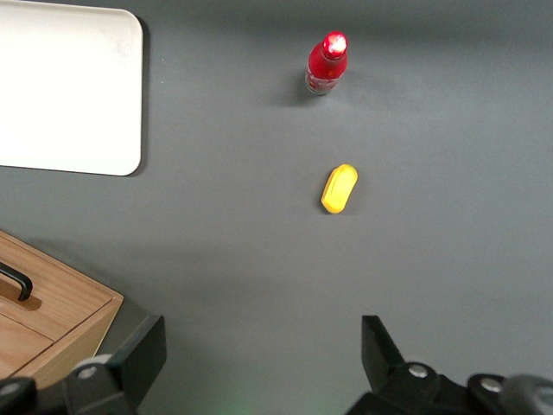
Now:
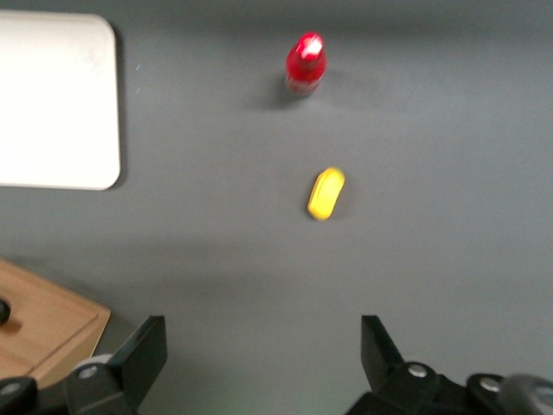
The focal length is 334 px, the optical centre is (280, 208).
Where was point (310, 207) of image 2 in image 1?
[324, 201]
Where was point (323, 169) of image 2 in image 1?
[338, 165]
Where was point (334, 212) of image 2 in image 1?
[347, 207]
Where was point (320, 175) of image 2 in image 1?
[334, 171]
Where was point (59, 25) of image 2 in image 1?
[89, 17]
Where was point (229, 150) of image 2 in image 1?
[247, 143]
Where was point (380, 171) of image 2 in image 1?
[392, 169]
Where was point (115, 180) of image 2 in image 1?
[135, 168]
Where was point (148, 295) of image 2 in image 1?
[161, 282]
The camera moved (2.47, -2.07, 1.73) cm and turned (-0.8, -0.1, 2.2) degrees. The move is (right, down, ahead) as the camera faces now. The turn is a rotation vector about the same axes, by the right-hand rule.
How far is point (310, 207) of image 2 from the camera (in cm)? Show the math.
Same point in image 1: (324, 201)
Lens distortion: small
Corrected for the turn = (324, 201) rotated by (0.8, 0.1, -2.2) degrees = (324, 195)
Shift in x = 324 - 310 = 14 px
Pixels from centre = 324 - 280 = 44 px
Depth = (focal length * move right - pixels from centre * move ahead) / shift = (334 * 2.47 - 44 * 1.73) / 14 = (824.98 - 76.12) / 14 = 748.86 / 14 = 53.5 cm
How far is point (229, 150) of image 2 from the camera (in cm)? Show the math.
Same point in image 1: (247, 143)
Lens distortion: small
Corrected for the turn = (247, 143) rotated by (0.8, 0.1, -2.2) degrees = (245, 139)
Shift in x = 245 - 229 = 16 px
Pixels from centre = 245 - 280 = -35 px
Depth = (focal length * move right - pixels from centre * move ahead) / shift = (334 * 2.47 - (-35) * 1.73) / 16 = (824.98 - (-60.55)) / 16 = 885.53 / 16 = 55.3 cm
